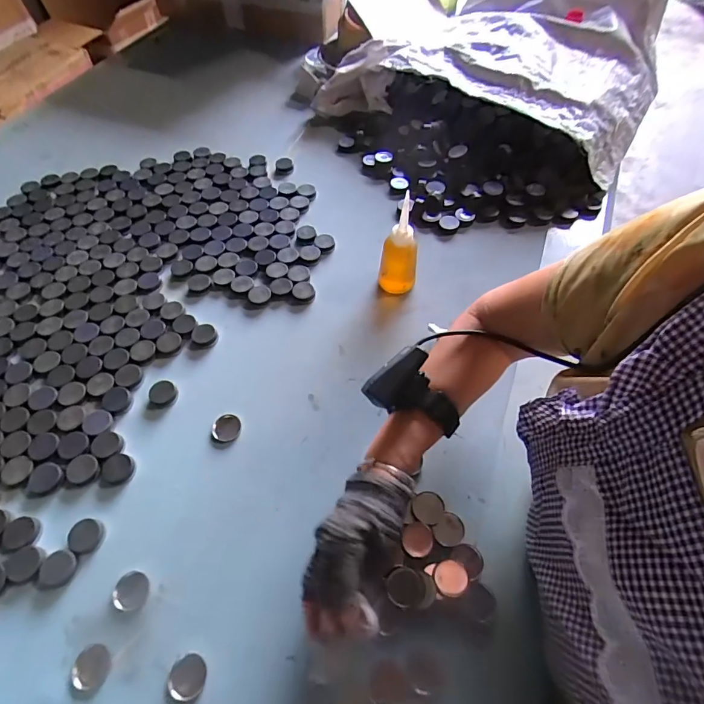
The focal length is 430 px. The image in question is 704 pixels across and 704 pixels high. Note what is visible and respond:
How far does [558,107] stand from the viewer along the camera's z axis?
73.2 cm

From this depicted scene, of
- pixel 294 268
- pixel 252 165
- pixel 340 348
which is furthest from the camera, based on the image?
pixel 252 165

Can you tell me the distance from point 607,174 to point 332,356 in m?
0.57

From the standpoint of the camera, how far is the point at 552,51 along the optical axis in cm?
79.5

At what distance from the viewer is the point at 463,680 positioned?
0.40 metres

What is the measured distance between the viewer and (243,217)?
0.73 meters

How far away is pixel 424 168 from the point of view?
0.77 m

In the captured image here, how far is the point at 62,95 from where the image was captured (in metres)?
1.18

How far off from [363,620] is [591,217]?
703mm

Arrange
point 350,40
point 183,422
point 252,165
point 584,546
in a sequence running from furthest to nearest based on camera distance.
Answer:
1. point 350,40
2. point 252,165
3. point 183,422
4. point 584,546

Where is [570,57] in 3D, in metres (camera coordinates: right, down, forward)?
(0.403, -0.545, 0.797)

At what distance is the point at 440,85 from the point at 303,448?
721 millimetres

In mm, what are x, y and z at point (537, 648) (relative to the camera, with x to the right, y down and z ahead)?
(179, 285, 415)

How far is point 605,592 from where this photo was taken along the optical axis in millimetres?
257

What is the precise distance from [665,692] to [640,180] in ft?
6.61

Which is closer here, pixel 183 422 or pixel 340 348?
pixel 183 422

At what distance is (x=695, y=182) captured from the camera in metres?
1.77

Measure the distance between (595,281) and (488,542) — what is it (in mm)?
287

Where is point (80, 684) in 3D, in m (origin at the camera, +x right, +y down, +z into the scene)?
(-0.244, 0.299, 0.388)

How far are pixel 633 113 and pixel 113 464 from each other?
1.00m

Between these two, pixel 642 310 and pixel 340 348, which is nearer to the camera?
pixel 642 310

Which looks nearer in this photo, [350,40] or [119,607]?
[119,607]

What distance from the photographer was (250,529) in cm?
47.5
